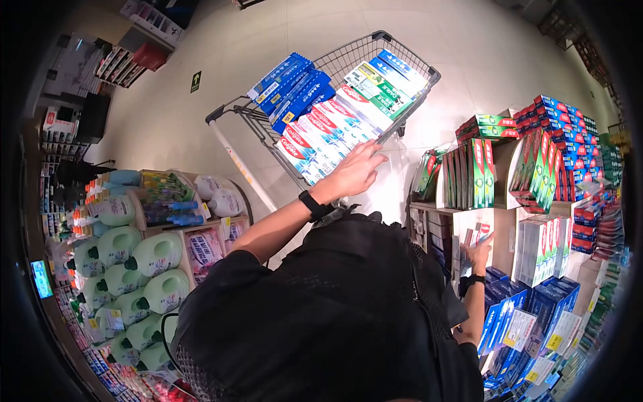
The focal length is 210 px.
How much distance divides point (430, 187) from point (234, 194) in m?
1.358

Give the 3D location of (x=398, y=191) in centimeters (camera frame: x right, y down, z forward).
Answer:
(56.4, -5.8, 147.0)

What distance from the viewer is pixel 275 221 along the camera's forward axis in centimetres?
39.5

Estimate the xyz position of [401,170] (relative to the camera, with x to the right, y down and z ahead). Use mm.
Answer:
(580, -217, 1459)

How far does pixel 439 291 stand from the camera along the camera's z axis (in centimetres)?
28.2

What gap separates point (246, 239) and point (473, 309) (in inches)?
23.42

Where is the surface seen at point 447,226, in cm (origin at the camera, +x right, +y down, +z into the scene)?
(55.7, 12.2, 80.1)

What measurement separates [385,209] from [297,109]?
1.135 m

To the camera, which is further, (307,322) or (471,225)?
(471,225)

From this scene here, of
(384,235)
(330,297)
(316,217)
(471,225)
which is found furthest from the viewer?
(471,225)

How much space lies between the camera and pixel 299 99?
0.573 metres

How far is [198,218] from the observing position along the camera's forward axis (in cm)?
100.1

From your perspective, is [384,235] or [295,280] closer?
[295,280]

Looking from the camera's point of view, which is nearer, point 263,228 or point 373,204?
point 263,228

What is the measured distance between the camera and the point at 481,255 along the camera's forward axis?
1.675ft

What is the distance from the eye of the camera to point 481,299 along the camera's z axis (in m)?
0.404

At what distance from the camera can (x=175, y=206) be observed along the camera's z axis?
877 mm

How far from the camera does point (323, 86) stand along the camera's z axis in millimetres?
570

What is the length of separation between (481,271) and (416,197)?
88.8 cm

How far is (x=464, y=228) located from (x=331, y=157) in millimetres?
559

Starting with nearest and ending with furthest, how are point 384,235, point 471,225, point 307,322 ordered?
point 307,322 < point 384,235 < point 471,225

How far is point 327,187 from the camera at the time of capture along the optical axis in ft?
1.405

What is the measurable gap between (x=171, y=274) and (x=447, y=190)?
138.0 centimetres
